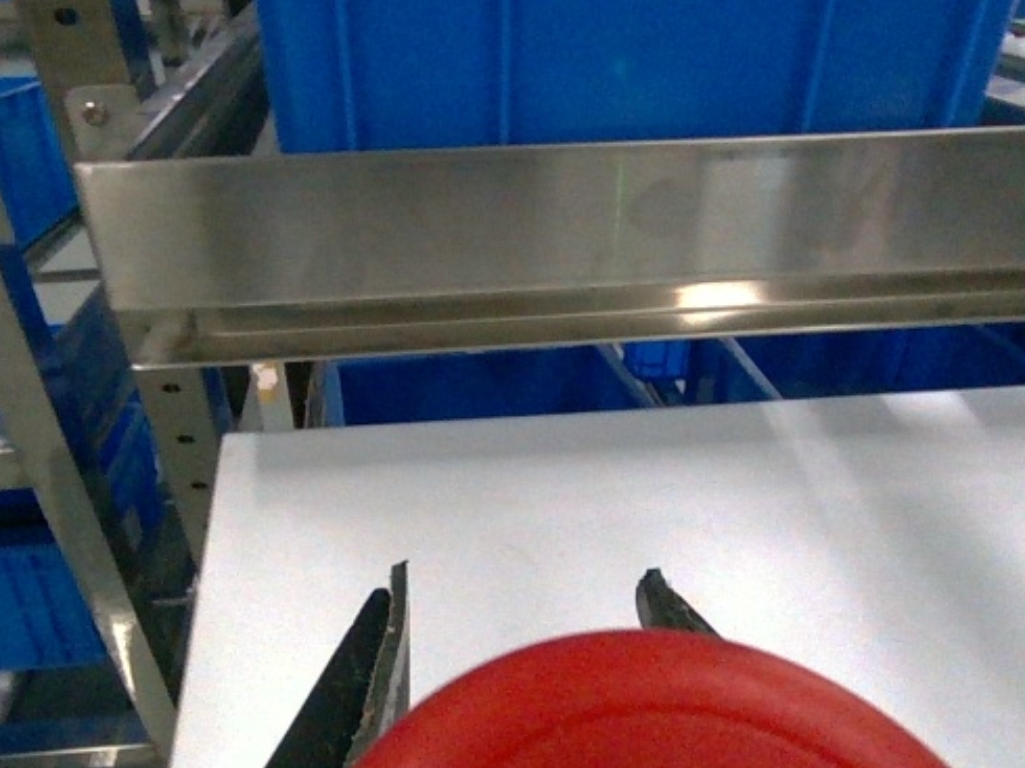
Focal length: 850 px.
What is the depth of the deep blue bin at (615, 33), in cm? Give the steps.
Physical size ~ 32.6 cm
Opposite edges: (262, 33), (1003, 33)
Size in the image = 1003 - 262 = 741 px
Distance from the camera = focal length * physical size / size in the image = 850 * 32.6 / 741 = 37.4 cm
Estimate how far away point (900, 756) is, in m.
0.069
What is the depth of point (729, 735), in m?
0.072
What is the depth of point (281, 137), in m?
0.381
